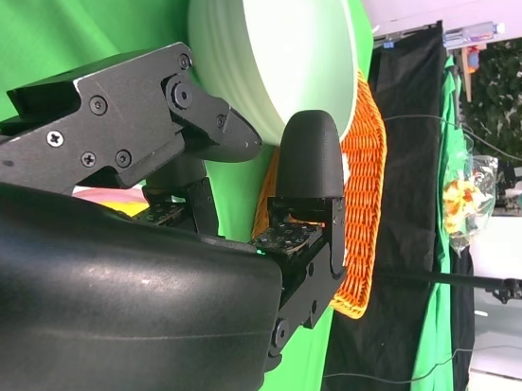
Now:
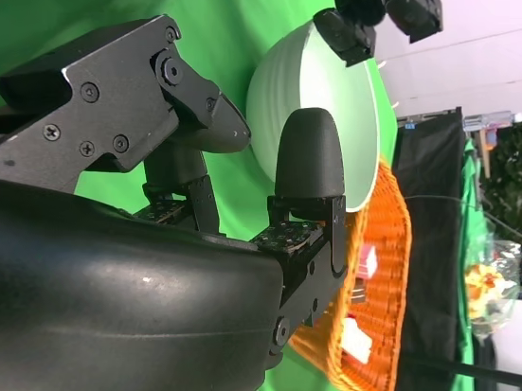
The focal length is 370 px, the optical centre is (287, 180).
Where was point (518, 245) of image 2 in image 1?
[496, 160]
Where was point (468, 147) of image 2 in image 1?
[448, 63]
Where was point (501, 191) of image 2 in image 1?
[482, 116]
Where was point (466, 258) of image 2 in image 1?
[445, 176]
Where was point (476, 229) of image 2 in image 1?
[455, 146]
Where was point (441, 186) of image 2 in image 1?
[421, 105]
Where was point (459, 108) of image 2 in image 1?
[439, 22]
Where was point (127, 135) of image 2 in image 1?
on the gripper
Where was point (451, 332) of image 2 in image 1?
[430, 246]
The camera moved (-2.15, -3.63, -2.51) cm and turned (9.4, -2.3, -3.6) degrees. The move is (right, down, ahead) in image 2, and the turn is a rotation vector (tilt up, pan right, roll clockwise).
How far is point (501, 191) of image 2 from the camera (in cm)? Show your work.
Same point in image 1: (482, 116)
Lens distortion: small
Without the rotation = (482, 116) rotated by (-9.4, 2.3, 3.6) degrees = (501, 189)
Parallax in y = 189 - 191 = -2 px, too small to triangulate
Depth ≈ 441.2 cm
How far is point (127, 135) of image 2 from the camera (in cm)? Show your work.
Same point in image 1: it moves with the camera, so can't triangulate
Depth ≈ 7.1 cm
